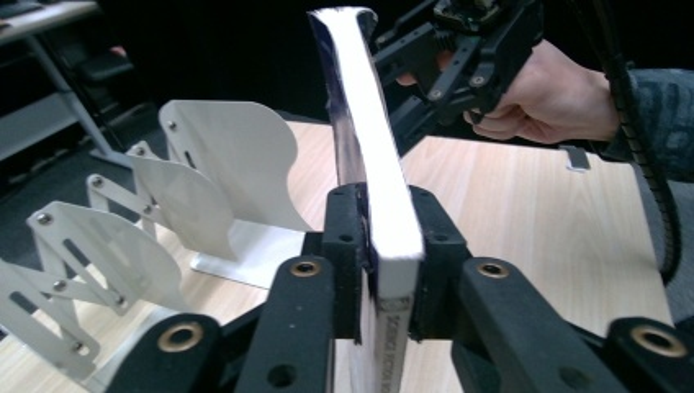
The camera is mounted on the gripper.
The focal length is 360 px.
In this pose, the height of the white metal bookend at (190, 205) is 14.8 cm.
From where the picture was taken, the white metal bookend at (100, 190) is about 31.1 cm away.
